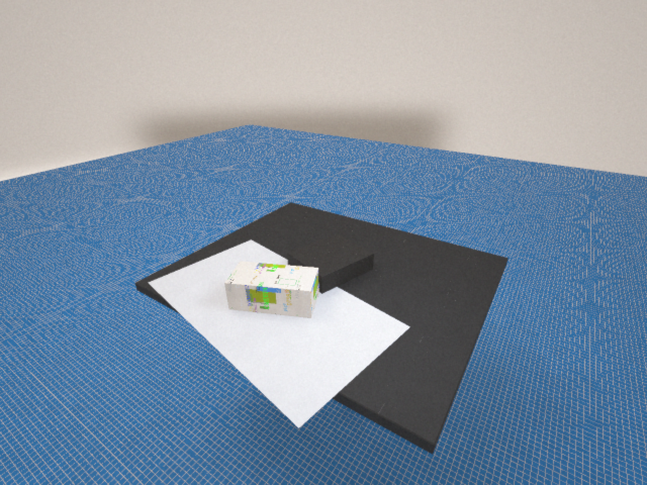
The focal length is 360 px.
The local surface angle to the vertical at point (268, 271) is 90°.
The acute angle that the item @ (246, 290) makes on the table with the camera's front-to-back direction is 80°.
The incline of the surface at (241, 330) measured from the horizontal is 0°.
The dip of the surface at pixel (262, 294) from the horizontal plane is 90°.
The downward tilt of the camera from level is 29°.
